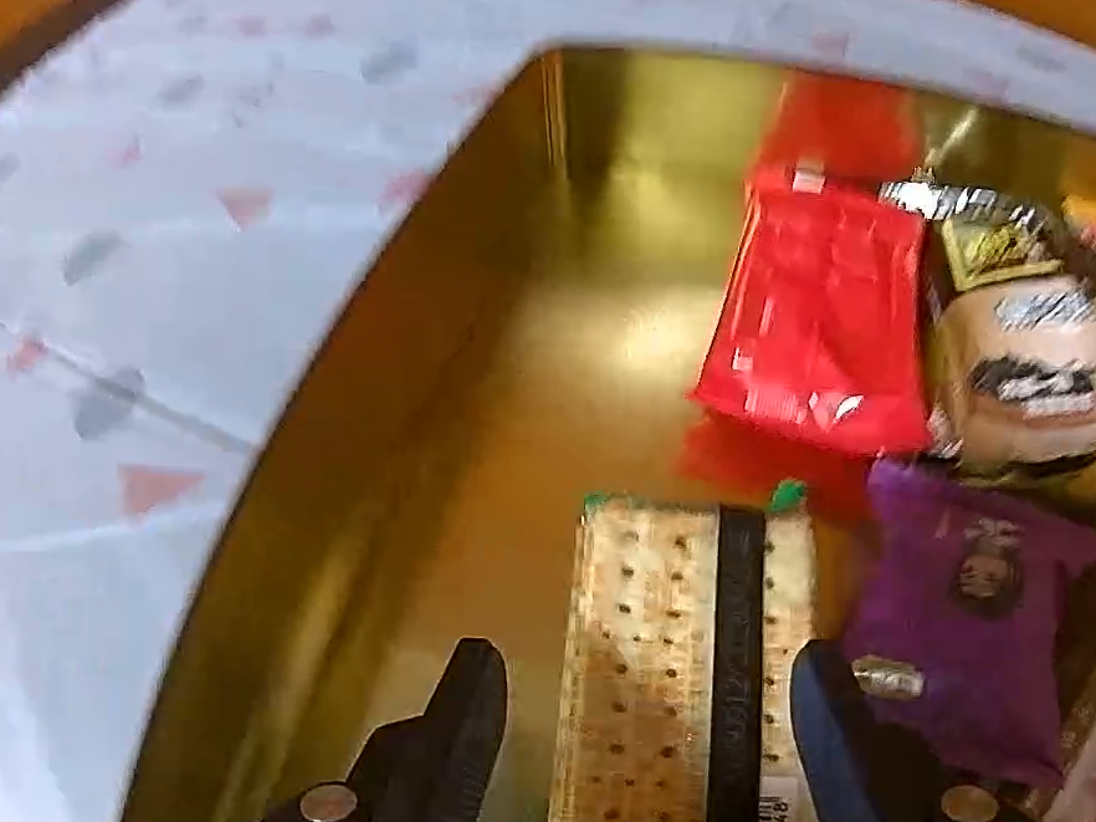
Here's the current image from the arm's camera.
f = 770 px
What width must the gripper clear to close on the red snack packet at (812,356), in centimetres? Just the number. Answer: 5.2
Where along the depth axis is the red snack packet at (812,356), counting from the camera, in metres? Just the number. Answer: 0.188
